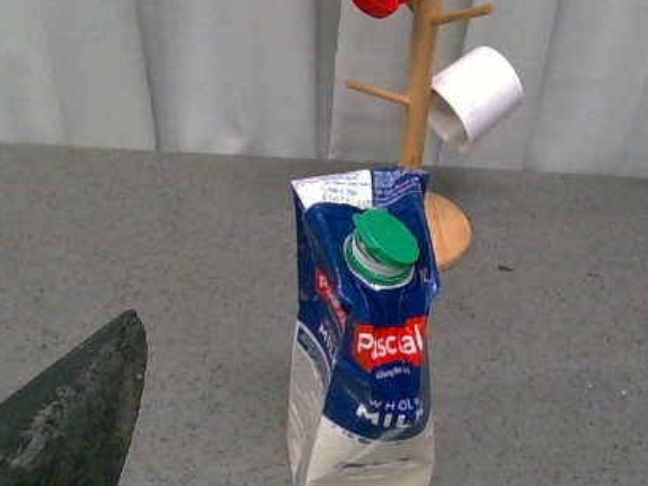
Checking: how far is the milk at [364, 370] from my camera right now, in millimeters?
270 millimeters
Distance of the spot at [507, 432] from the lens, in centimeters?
42.8 centimeters
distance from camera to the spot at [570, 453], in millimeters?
417 millimeters
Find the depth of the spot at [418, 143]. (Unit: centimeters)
54.7 centimeters
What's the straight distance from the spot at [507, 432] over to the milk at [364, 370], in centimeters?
20.5 centimeters
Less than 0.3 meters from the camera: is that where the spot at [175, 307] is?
No
